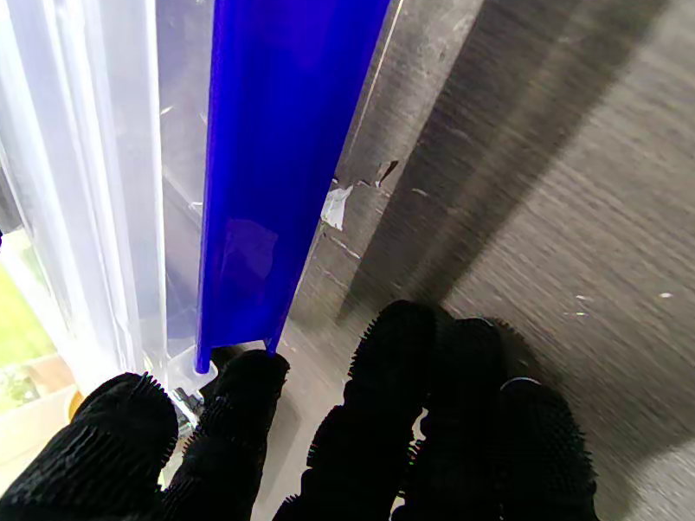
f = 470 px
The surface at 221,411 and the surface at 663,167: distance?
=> ~10.2 cm
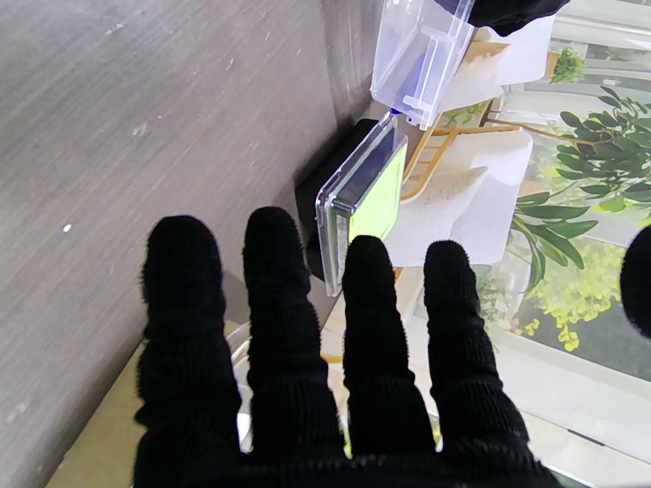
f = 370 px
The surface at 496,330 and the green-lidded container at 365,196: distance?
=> ~28.6 cm
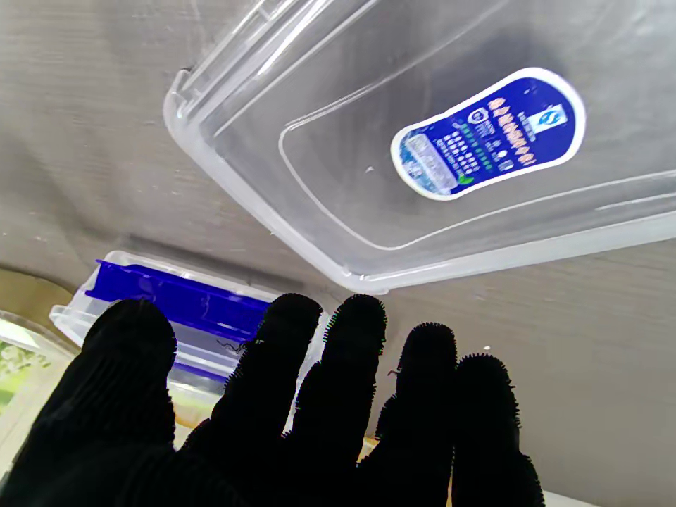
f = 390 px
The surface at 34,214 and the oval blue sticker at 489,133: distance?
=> ~32.6 cm
